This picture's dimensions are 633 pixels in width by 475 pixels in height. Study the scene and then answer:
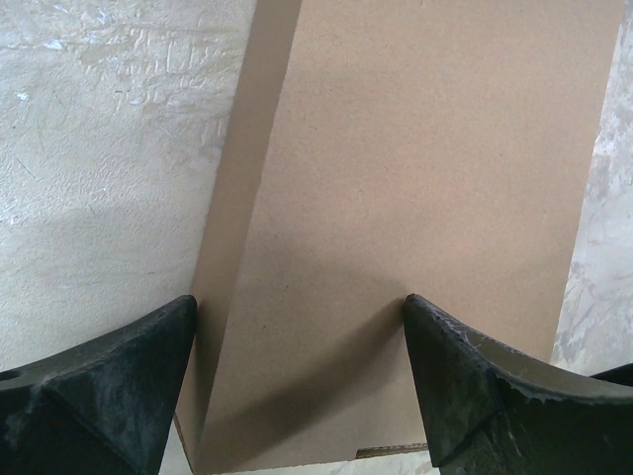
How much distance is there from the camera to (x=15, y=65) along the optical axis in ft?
0.430

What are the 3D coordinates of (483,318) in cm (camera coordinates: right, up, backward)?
(7.2, -3.4, -16.9)

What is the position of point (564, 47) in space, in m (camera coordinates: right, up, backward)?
(0.110, 0.087, -0.173)

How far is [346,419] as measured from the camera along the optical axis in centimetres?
14.2

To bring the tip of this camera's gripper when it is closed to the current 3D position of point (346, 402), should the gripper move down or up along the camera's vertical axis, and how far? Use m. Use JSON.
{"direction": "down", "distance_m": 0.034}

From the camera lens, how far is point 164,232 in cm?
16.2

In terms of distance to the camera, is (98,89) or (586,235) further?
(586,235)

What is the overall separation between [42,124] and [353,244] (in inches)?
4.71

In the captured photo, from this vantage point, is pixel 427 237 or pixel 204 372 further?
pixel 427 237

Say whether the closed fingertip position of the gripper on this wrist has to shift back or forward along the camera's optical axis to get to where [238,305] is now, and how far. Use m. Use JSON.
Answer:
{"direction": "back", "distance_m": 0.030}

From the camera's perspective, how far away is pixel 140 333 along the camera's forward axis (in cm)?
10.2

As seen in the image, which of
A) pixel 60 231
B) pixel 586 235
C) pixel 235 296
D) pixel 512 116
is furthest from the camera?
pixel 586 235

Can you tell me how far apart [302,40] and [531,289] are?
0.497ft

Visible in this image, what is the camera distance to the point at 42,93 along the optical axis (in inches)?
5.34

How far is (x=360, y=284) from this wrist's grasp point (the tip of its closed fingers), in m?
0.026

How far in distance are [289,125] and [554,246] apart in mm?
147

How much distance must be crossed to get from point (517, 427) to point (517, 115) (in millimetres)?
140

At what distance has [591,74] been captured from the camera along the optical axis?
184 mm

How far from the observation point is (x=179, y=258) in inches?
6.54

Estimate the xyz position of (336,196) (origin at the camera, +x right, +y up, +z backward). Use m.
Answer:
(0.005, 0.015, -0.129)

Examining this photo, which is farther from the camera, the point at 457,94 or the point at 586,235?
the point at 586,235

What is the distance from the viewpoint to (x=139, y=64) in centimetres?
15.0

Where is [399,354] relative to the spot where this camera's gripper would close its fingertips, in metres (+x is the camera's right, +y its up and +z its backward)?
(0.038, -0.020, -0.002)

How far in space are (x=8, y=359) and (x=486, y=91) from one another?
0.208m

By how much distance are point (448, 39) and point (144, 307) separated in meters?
0.160

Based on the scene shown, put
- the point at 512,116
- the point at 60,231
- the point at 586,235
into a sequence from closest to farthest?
the point at 60,231 → the point at 512,116 → the point at 586,235

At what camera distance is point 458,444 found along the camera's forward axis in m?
0.093
